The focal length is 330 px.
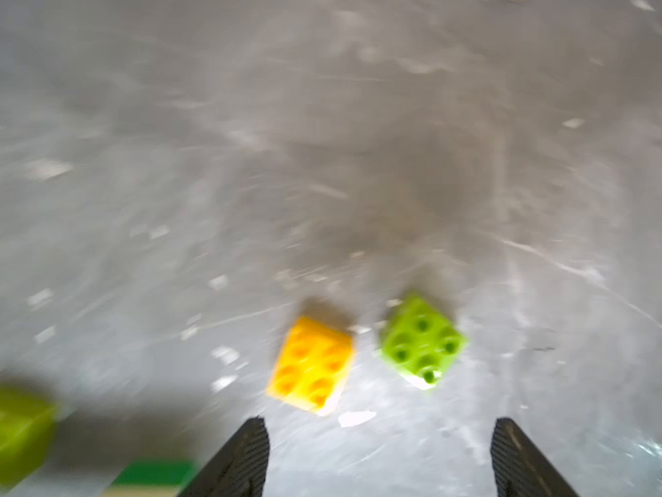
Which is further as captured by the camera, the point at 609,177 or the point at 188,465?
the point at 188,465

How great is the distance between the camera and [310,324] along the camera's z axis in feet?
0.546

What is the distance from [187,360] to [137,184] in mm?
89

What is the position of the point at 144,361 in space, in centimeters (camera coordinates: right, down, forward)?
(-9.6, 5.5, 19.1)

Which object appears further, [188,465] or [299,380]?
[188,465]

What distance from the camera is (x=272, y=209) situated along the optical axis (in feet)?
0.596

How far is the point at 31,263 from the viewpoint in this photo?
0.192m

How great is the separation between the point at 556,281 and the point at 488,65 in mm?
117

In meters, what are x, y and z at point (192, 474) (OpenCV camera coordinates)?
(-0.069, 0.108, 0.182)

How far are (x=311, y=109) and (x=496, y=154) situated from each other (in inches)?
4.03

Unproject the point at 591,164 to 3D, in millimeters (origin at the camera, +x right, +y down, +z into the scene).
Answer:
(145, -43, 167)

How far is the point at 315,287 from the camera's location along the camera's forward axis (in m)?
0.183

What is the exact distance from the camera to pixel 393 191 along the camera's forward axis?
177 mm

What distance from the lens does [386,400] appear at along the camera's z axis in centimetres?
18.3

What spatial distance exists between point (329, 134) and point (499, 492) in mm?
156

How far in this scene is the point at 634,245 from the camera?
0.550ft

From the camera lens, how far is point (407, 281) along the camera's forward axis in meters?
0.179

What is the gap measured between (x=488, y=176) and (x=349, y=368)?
124mm

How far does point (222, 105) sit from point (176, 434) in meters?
0.165

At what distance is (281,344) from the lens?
18.5cm
